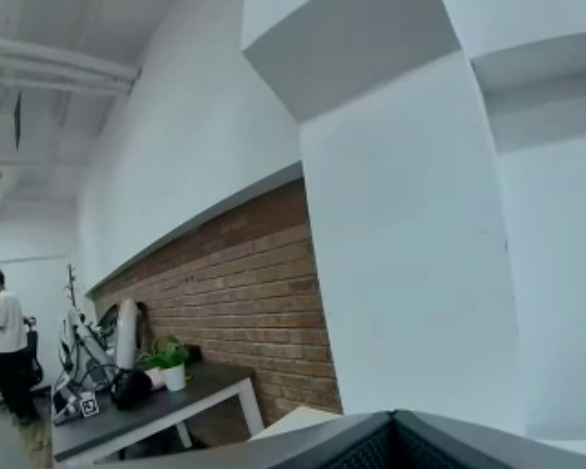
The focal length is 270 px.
* **pixel x=581, y=218 depth (from camera):** 36cm
* **pixel x=581, y=218–pixel x=519, y=221 distance:** 14cm
* **closer to camera (pixel x=349, y=196 vs pixel x=176, y=212):** pixel x=349, y=196
* **pixel x=258, y=407 distance from lens:** 118cm
* **viewer distance to pixel x=369, y=93:** 54cm
* **lens-to-pixel x=519, y=221 distance:** 46cm
